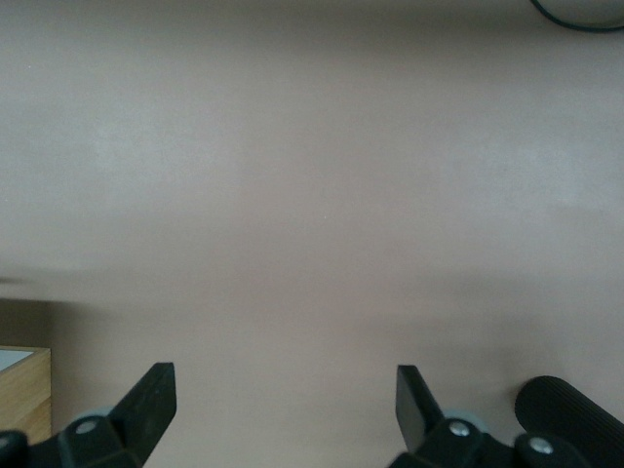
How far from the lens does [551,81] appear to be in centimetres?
51.6

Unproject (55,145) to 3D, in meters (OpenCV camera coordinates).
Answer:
(-0.363, -0.126, 0.523)

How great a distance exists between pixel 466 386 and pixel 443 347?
72mm

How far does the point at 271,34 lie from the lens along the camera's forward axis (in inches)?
20.03

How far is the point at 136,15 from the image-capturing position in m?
0.506

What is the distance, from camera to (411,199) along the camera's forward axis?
533 millimetres

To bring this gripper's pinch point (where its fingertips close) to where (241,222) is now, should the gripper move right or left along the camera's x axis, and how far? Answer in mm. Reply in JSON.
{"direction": "left", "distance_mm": 93}

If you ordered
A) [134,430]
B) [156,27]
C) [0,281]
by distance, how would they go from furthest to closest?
[0,281]
[156,27]
[134,430]

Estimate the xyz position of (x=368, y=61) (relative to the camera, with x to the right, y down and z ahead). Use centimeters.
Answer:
(7.3, -23.7, 51.3)

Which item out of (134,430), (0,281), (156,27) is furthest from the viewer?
(0,281)

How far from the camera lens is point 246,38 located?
50.9 cm

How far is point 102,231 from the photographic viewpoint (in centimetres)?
53.6

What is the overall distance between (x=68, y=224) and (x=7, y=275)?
12.0cm

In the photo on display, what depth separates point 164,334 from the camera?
21.75 inches

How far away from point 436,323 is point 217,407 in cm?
34.9

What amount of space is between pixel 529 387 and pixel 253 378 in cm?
40.6

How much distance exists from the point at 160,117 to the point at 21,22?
0.721ft

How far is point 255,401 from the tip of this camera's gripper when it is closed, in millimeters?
448

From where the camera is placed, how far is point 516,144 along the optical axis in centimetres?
52.5

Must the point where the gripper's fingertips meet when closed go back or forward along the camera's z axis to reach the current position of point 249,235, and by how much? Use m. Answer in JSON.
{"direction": "forward", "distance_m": 0.374}

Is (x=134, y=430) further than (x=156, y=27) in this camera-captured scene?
No

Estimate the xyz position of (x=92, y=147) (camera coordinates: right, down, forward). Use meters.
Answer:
(-0.311, -0.123, 0.524)

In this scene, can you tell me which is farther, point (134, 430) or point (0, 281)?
point (0, 281)

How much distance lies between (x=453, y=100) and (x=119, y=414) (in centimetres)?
53.4

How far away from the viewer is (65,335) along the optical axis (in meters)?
0.552

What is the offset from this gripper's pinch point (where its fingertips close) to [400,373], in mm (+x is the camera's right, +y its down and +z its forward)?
(43, -7, -22)

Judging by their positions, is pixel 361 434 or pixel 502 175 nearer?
pixel 502 175
